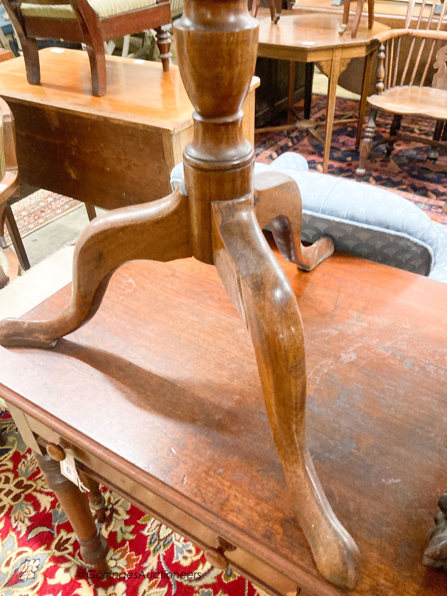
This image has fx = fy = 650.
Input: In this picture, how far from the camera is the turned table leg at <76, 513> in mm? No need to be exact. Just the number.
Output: 1058
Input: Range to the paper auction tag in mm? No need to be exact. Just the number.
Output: 932
